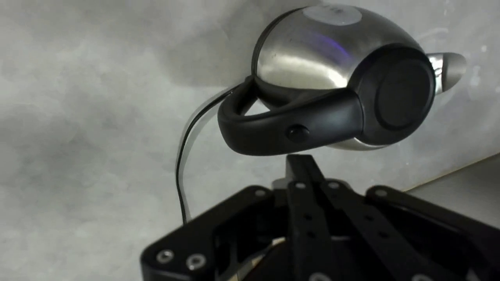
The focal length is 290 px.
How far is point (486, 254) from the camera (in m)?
0.088
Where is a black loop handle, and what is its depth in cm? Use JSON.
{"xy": [258, 132], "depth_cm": 22.3}
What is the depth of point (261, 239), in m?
0.123
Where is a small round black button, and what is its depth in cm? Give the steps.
Location: (297, 132)
Edge pixels: (291, 127), (305, 140)
Size in pixels = sqrt((305 - 291)**2 + (140 - 127)**2) = 19 px
True size ~ 1.5 cm
Depth = focal length * true size / size in pixels = 290 * 1.5 / 19 = 22.9 cm
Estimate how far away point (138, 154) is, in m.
0.457
